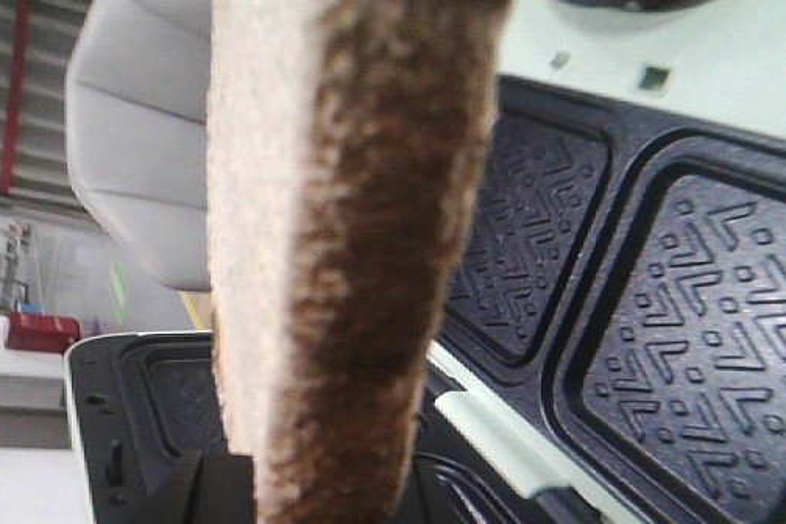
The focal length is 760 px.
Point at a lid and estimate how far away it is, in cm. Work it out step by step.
Pixel: (629, 300)
Opposite edges: (612, 494), (702, 121)
Span in pixels = sqrt((702 - 612)^2 + (494 - 121)^2) = 384 px
True span: about 14.0 cm
Depth = focal length * true span / span in pixels = 760 * 14.0 / 384 = 27.7 cm
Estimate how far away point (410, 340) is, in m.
0.07
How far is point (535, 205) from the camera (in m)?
0.35
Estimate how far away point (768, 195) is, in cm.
25.3
